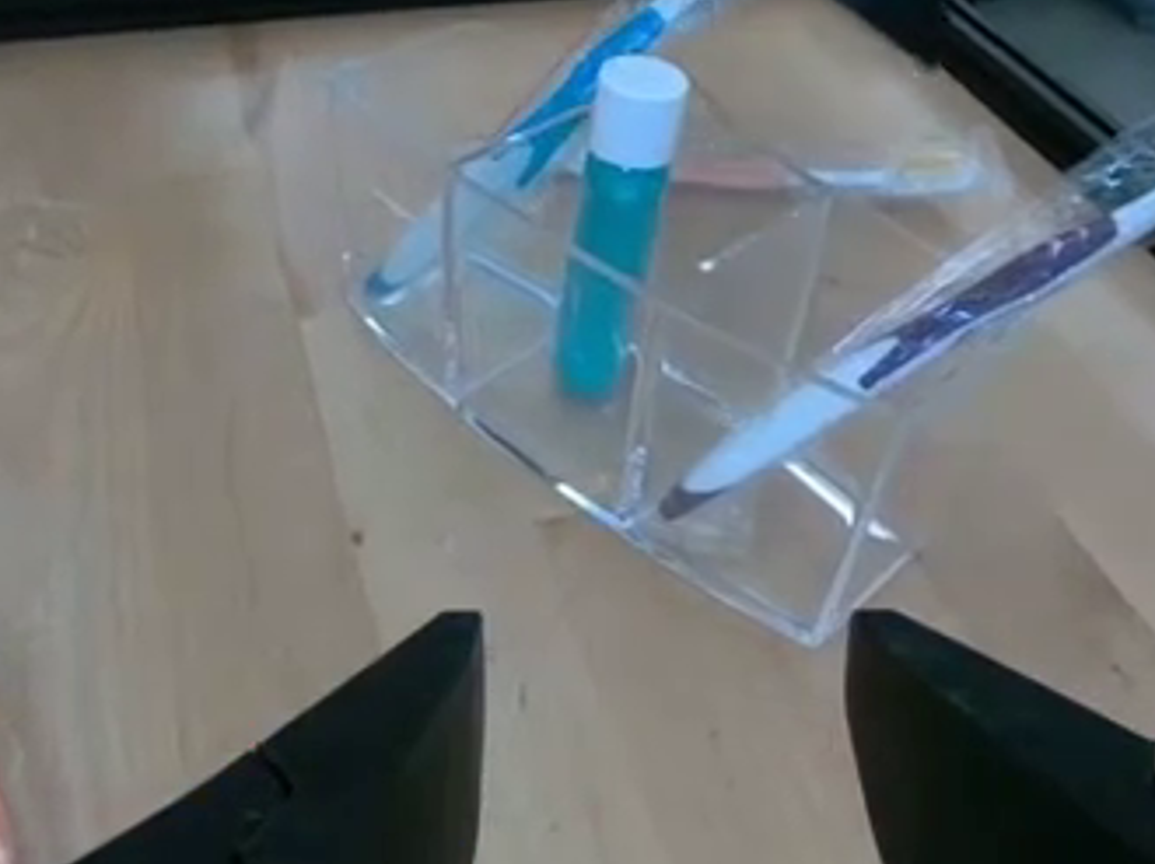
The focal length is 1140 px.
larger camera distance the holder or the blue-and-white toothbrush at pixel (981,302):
The holder
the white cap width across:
2.1 cm
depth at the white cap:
27.3 cm
